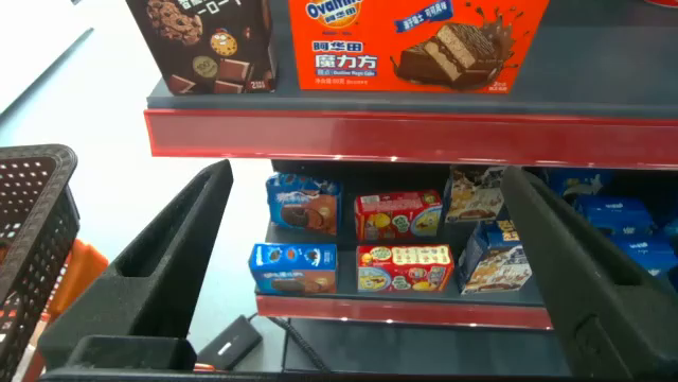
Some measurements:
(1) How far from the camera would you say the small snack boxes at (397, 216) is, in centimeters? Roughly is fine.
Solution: ~62cm
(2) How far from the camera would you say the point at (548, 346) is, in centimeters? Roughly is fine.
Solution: ~91cm
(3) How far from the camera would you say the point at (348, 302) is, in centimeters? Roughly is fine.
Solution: ~59cm
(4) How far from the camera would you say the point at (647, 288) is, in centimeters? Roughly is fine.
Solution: ~8cm
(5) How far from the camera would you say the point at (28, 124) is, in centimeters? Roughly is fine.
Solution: ~162cm
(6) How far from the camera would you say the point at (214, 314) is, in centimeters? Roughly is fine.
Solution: ~108cm
